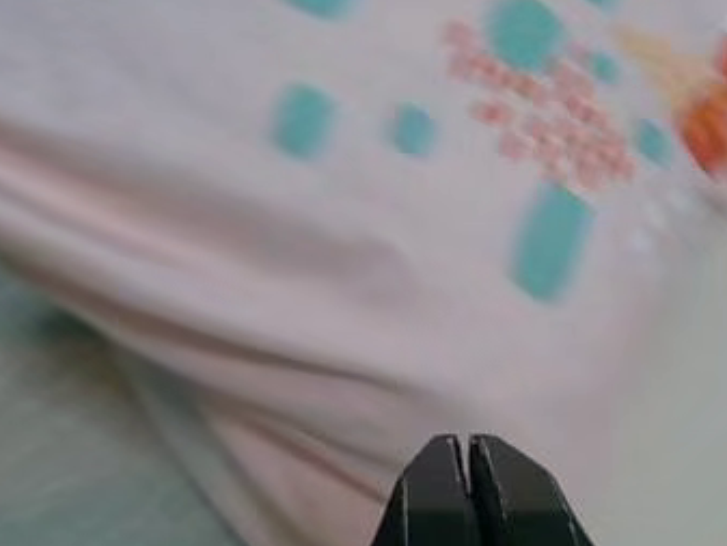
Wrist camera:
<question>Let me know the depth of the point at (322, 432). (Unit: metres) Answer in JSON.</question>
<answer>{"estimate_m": 0.296}</answer>
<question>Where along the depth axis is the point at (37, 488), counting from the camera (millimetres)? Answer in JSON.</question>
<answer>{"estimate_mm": 852}</answer>
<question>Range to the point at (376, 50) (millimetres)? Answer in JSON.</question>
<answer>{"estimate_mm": 308}</answer>
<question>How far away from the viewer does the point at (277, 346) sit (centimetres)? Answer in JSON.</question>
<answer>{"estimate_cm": 28.5}</answer>
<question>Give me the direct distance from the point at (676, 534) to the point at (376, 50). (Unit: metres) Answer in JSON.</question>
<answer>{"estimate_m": 0.216}</answer>
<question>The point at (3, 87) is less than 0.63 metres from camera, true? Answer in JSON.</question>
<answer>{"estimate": true}</answer>
